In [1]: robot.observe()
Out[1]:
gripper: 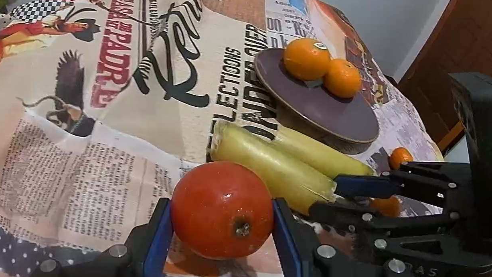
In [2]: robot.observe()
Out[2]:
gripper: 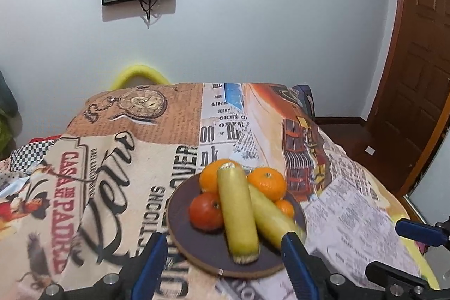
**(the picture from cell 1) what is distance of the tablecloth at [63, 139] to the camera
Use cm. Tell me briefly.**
The tablecloth at [63, 139] sits about 18.9 cm away.

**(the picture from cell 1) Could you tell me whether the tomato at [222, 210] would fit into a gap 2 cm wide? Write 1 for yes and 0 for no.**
0

